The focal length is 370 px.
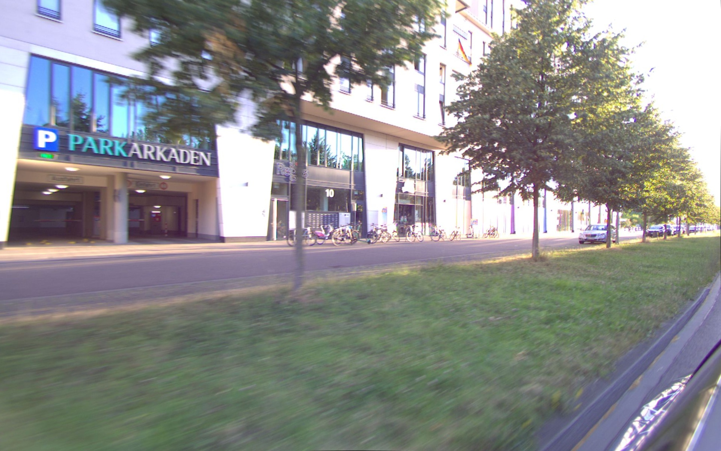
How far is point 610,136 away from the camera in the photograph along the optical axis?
33.0ft

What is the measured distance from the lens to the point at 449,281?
7.85 metres

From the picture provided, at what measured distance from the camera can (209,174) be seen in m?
18.1

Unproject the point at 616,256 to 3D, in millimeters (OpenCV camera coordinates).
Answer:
(10364, 1366, 14835)

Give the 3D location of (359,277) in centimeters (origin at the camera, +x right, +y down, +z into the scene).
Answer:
(9, 116, 801)

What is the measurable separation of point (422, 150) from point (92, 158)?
72.2ft

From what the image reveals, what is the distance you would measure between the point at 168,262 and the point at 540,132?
12.0 meters

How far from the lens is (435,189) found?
31199 millimetres

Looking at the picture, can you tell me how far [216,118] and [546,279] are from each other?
7453 mm

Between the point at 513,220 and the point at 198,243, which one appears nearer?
the point at 198,243

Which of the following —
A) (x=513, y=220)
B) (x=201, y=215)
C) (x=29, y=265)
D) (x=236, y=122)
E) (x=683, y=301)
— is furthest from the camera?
(x=513, y=220)

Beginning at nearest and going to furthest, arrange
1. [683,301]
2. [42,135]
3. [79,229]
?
[683,301] → [42,135] → [79,229]

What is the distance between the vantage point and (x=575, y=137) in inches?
429

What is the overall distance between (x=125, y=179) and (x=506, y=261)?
16.5 m

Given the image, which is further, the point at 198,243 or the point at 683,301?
the point at 198,243

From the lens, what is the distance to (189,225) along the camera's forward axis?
22.9 meters

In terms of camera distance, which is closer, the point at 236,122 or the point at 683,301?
the point at 236,122

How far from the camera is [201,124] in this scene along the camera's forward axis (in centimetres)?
502

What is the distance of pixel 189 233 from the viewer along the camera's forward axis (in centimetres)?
2293

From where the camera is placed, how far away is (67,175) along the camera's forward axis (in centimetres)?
1849

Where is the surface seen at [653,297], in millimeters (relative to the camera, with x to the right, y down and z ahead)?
(5251, 1295, 6581)

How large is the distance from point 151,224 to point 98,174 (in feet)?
43.3

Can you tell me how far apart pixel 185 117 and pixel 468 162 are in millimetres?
9467
